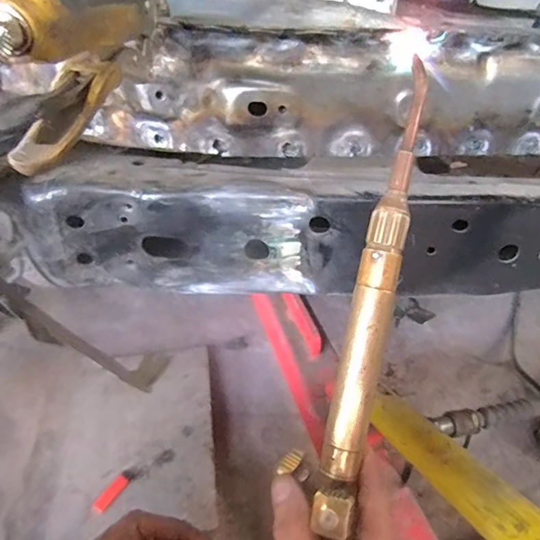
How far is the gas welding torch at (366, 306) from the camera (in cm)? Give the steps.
Edges: (415, 55), (325, 537)
Real size ≈ 31.6 cm
Apparent size = sqrt((415 - 325)^2 + (537 - 55)^2) = 490 px
Focal length ≈ 460 px
Depth = focal length * real size / apparent size = 460 * 31.6 / 490 = 29.7 cm
